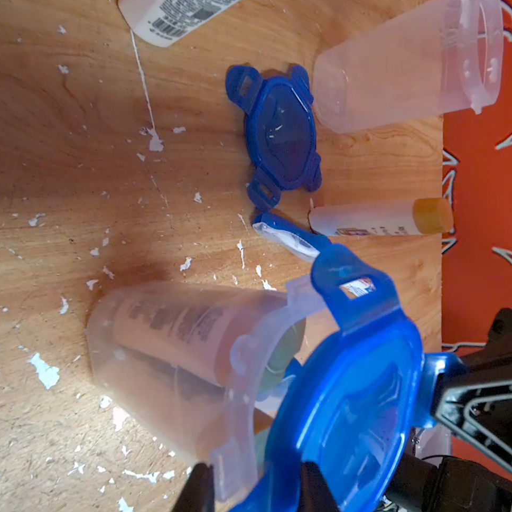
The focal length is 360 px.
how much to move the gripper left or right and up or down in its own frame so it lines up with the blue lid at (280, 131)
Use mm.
Right: 20 mm; up: 57 mm

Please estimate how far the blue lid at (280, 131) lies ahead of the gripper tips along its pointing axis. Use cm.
Approx. 25.4 cm

